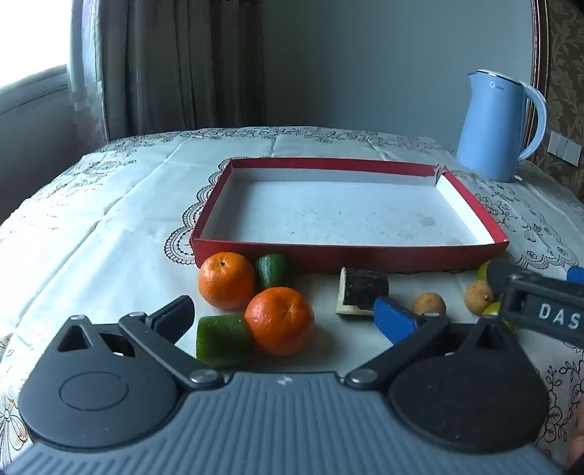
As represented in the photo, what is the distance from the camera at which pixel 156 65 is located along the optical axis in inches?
26.25

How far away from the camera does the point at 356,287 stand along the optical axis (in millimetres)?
177

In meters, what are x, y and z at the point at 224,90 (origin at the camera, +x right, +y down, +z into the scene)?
(-0.272, -0.632, 1.083)

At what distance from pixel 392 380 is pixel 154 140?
2.144ft

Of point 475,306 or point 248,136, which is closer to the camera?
point 475,306

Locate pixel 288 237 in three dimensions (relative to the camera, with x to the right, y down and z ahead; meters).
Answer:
(0.004, 0.005, 0.266)

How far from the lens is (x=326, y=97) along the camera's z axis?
1.138m

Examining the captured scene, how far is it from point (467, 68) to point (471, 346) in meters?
1.286

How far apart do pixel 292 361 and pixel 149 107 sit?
0.828m

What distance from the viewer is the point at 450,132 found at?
3.299 ft

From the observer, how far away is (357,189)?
352mm

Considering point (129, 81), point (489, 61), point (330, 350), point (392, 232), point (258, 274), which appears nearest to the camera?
point (330, 350)

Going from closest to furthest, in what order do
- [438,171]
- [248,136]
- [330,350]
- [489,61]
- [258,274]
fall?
1. [330,350]
2. [258,274]
3. [438,171]
4. [248,136]
5. [489,61]

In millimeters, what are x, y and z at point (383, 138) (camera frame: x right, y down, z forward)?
(237, -225, 600)

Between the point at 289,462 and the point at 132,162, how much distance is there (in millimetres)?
548

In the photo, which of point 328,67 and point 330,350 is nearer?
point 330,350

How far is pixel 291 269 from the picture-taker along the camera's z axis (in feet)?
0.684

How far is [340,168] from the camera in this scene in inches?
14.22

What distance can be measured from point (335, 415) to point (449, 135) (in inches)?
51.38

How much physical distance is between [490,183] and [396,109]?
0.786m

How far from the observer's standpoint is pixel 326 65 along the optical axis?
106.0 cm

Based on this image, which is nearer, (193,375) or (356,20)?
(193,375)

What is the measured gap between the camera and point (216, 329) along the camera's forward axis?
14.6cm
